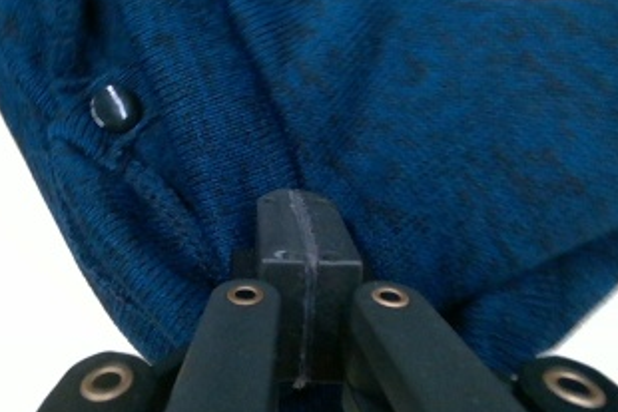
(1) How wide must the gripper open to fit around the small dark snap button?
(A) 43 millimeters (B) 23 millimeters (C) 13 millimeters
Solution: (C)
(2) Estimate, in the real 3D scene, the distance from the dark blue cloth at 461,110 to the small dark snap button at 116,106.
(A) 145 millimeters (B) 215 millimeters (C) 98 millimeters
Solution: (C)
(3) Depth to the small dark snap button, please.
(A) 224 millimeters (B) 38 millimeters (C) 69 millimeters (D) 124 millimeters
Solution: (D)
